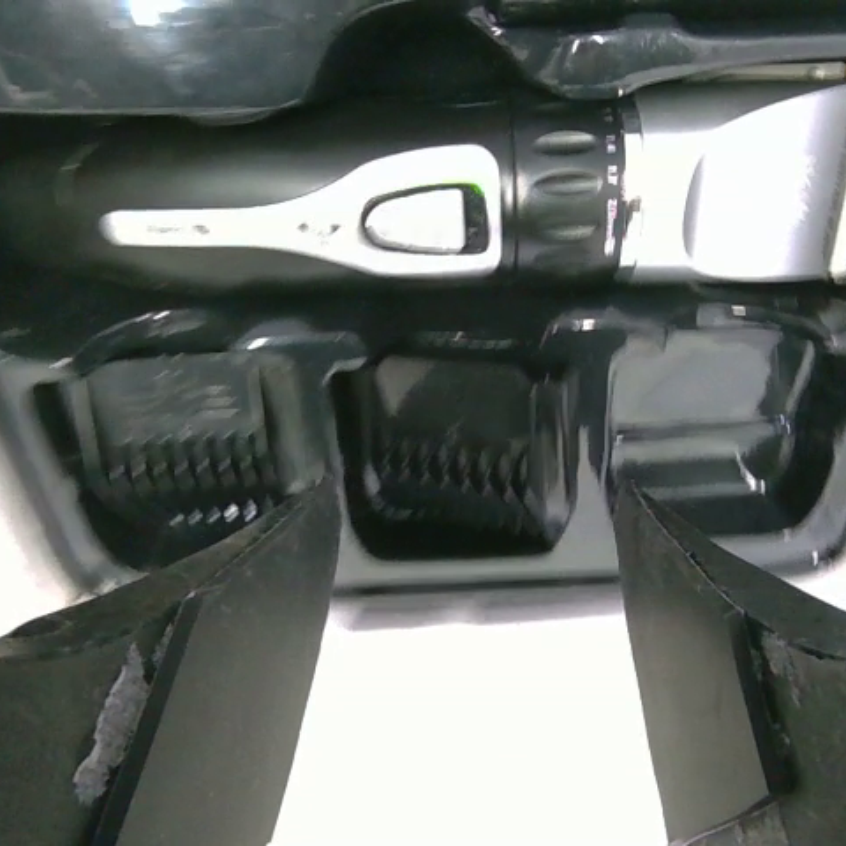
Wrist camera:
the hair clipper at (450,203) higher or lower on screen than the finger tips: higher
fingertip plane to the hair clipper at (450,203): 2.9 cm
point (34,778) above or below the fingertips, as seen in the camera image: below
